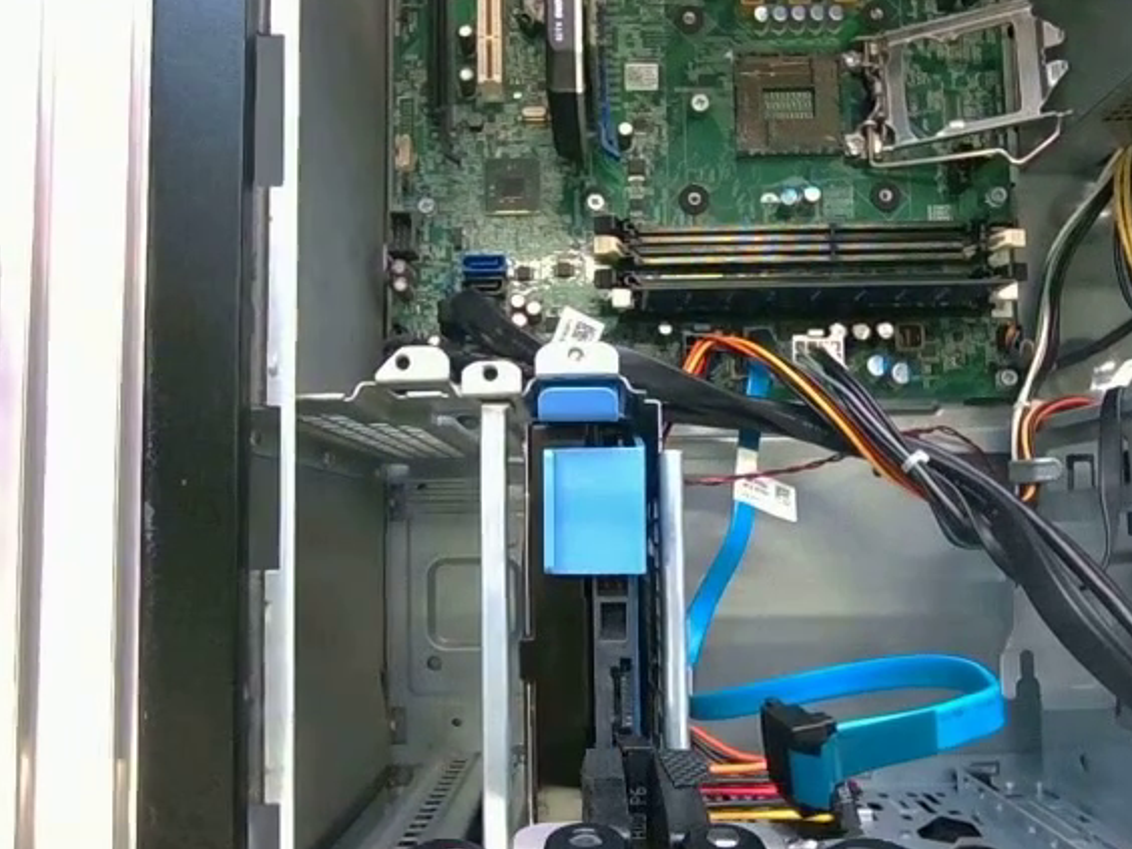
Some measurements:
Does the smooth blue plastic latch seen at (597, 484) fit in 44 millimetres of space side to side?
Answer: Yep.
Who's closer to the camera, the smooth blue plastic latch seen at (597, 484) or the motherboard? Reply in plain English.
Answer: Checking the smooth blue plastic latch seen at (597, 484) against the motherboard, the one with less depth is the smooth blue plastic latch.
I'd like to know the distance between the smooth blue plastic latch seen at (597, 484) and the motherboard seen at (627, 163). Reply in plain English.
Answer: The straight-line distance between the smooth blue plastic latch seen at (597, 484) and the motherboard seen at (627, 163) is 196 millimetres.
